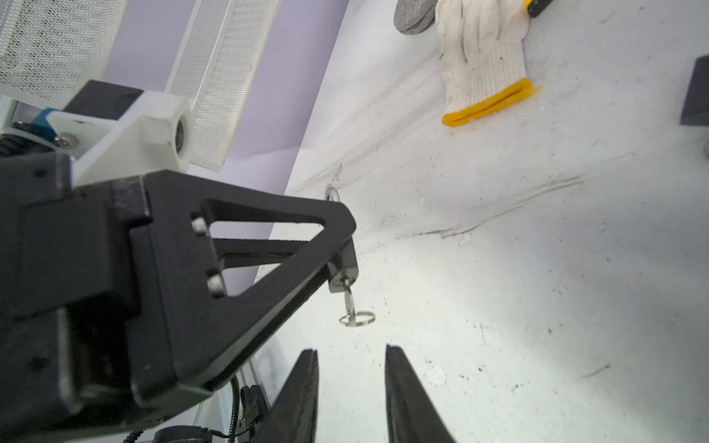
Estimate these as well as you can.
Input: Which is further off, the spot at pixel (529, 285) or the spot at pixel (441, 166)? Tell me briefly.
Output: Looks like the spot at pixel (441, 166).
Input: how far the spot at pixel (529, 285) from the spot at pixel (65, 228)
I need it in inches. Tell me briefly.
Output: Looks like 8.0 inches.
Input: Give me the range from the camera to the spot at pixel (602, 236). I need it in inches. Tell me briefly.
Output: It's 5.7 inches away.
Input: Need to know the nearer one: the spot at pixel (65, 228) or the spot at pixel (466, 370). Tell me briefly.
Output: I'd say the spot at pixel (65, 228).
